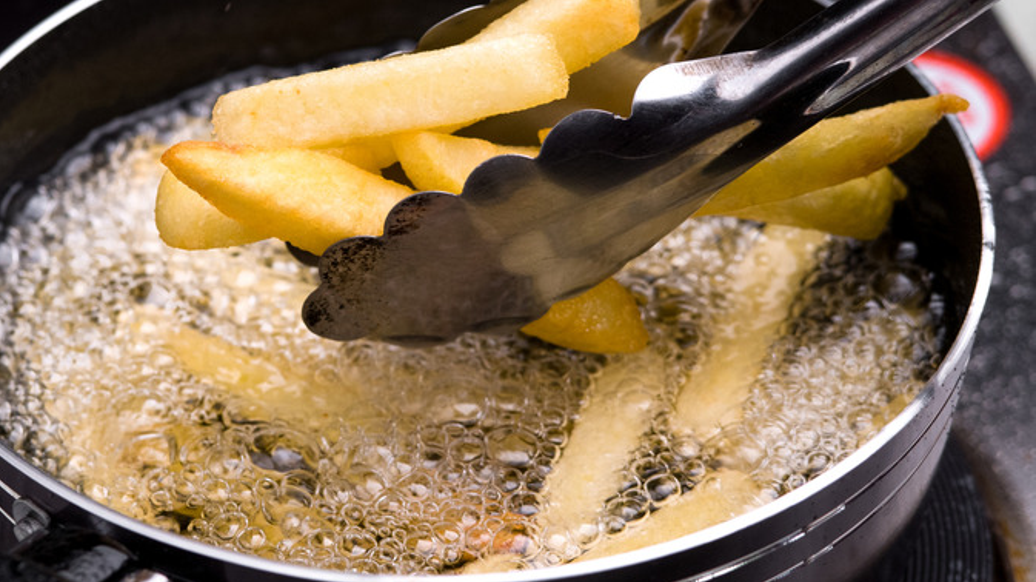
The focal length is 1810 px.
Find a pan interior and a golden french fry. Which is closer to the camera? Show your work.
Pan interior: pixel (387, 410), depth ≈ 36.3 cm
Golden french fry: pixel (394, 93), depth ≈ 32.3 cm
Comparison: 32.3 < 36.3
Answer: golden french fry
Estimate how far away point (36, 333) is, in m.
0.39
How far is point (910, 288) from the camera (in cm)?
38.5
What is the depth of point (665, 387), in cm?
36.3
